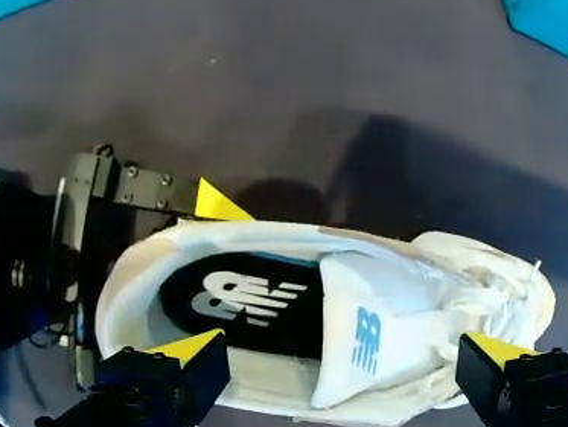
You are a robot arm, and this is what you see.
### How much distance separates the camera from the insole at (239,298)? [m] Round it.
0.17 meters

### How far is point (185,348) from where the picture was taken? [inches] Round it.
3 inches

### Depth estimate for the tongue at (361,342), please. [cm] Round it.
11 centimeters

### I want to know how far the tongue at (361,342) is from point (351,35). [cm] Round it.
22 centimeters

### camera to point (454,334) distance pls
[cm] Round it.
13 centimeters

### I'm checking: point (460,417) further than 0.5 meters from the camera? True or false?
false

